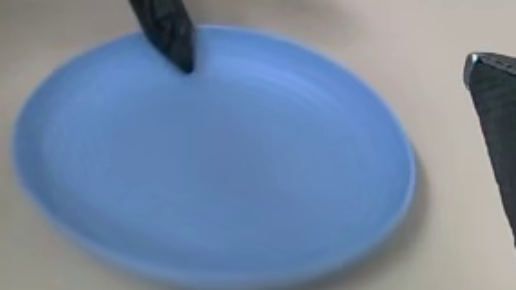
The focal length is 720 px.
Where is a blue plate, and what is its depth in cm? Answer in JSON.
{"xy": [250, 174], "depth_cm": 34.6}
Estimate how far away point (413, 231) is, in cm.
31.9
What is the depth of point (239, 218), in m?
0.318
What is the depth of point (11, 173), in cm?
34.9
